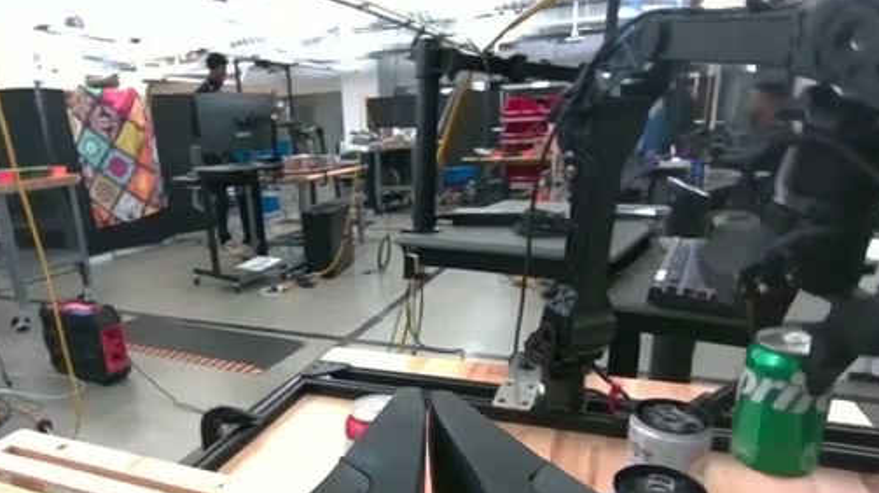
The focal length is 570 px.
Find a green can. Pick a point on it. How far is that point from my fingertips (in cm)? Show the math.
Where the fingertips would meet: at (426, 413), depth ≈ 11.0 cm
Green can: at (778, 413), depth ≈ 46.5 cm
Ahead = object depth - fingertip depth = 46.5 - 11.0 = 35.5 cm
Right of the fingertips ≈ 32.6 cm
Down from the fingertips ≈ 6.3 cm
Total distance = √(ahead² + right² + down²) = √(35.5² + 32.6² + 6.3²) = 48.6 cm
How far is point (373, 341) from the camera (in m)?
3.359
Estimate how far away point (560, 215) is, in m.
1.226
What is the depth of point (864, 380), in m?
2.509
